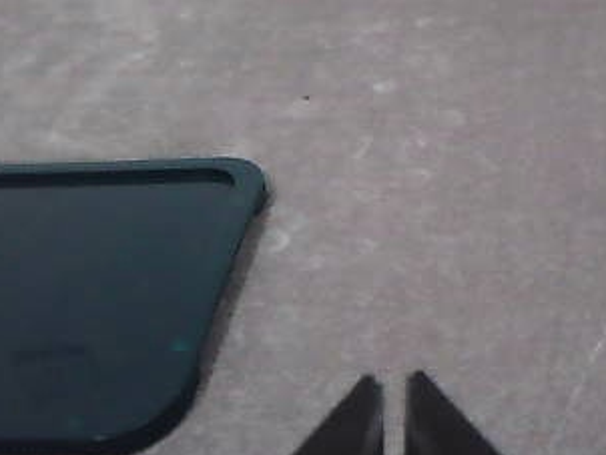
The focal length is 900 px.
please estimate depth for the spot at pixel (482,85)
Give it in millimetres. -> about 452mm
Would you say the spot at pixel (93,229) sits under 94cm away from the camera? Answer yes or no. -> yes
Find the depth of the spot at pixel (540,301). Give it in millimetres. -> about 313mm
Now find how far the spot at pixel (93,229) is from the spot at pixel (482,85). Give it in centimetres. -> about 20.3cm
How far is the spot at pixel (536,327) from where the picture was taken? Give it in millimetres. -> about 302mm
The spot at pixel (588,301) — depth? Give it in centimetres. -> about 31.0cm
